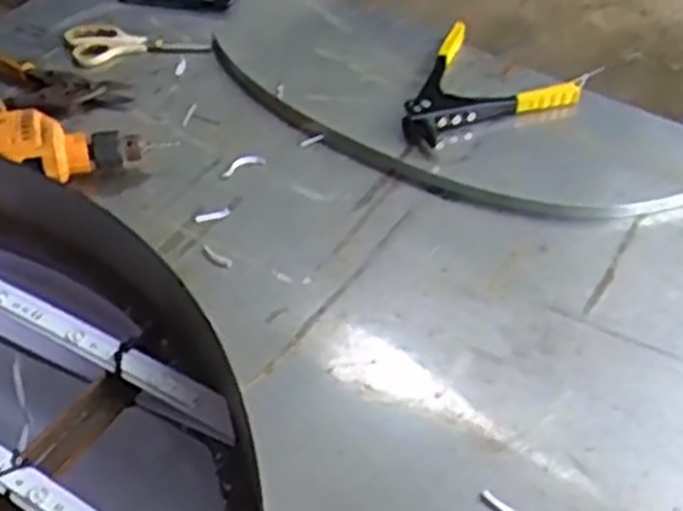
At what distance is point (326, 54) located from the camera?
124.4 cm

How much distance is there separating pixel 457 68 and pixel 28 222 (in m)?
0.697

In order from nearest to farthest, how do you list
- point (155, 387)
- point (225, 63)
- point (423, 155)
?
point (155, 387) → point (423, 155) → point (225, 63)

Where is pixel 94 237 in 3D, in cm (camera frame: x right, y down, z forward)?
(-21.8, -1.6, 80.7)

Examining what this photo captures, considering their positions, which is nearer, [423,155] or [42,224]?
[42,224]

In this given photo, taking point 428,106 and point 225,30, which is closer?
point 428,106

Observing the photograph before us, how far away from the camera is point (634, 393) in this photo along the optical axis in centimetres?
82.9

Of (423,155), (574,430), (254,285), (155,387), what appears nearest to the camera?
(155,387)

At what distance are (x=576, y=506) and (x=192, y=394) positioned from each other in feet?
1.097

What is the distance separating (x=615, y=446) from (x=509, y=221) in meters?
0.305

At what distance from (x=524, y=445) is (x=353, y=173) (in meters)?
0.425

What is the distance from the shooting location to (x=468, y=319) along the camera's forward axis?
91.4 centimetres

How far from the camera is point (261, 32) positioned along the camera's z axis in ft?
4.253

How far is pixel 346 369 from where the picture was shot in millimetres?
875

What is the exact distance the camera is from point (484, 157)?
1.181 meters

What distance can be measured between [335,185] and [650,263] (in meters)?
0.372

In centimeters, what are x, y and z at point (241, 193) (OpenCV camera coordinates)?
(-11.6, -7.2, 105.4)

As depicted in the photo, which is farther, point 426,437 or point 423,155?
point 423,155

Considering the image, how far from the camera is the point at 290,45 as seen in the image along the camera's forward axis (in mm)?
1268

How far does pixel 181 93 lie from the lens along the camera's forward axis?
1196mm

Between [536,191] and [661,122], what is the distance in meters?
0.212

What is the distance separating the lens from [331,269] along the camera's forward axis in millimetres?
979

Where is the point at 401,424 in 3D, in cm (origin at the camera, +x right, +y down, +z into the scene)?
(5.5, 15.5, 81.9)
